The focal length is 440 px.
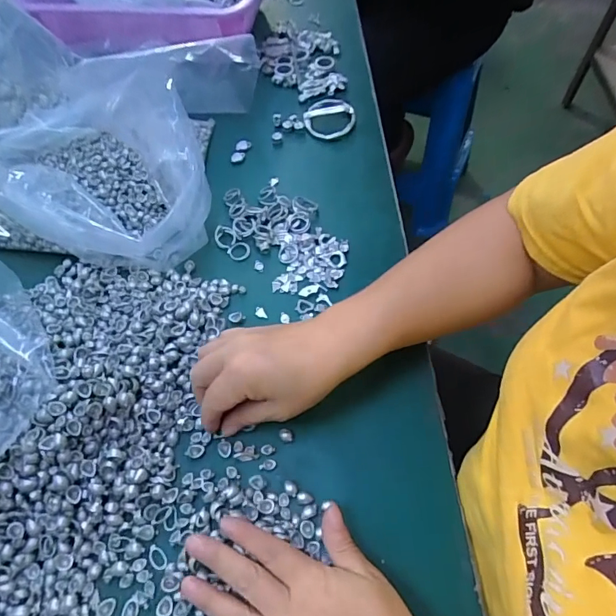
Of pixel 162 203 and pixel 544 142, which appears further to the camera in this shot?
pixel 544 142

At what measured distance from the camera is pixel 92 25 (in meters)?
0.549

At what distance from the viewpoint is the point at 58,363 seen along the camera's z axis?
0.347 m

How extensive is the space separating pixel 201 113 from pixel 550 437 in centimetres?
49.5

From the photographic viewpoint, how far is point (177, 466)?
1.089 ft

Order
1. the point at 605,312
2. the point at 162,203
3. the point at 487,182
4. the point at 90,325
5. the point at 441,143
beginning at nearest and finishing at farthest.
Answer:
the point at 605,312 → the point at 90,325 → the point at 162,203 → the point at 441,143 → the point at 487,182

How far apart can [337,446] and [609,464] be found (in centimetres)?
19.2

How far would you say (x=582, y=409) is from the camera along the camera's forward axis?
20.7 cm

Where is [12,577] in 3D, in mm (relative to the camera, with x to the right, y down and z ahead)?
(-196, 179, 286)

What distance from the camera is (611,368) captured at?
20.5 cm

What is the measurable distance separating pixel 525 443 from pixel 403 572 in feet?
0.429

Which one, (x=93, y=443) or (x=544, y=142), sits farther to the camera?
(x=544, y=142)

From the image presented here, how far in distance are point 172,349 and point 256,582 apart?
190 mm

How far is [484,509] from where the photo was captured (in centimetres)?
27.2

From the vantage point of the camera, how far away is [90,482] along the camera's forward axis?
315 millimetres

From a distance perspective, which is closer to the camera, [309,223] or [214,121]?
[309,223]

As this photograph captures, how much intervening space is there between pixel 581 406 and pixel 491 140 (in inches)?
54.49

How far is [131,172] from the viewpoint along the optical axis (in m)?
0.435

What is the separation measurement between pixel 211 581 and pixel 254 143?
433 mm

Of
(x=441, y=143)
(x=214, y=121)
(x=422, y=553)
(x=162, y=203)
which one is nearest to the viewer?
(x=422, y=553)

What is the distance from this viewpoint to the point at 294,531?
30.5 centimetres

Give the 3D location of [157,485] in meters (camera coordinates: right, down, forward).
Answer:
(-0.111, 0.132, 0.321)

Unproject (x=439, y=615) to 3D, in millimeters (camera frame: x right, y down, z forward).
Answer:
(86, 202, 279)
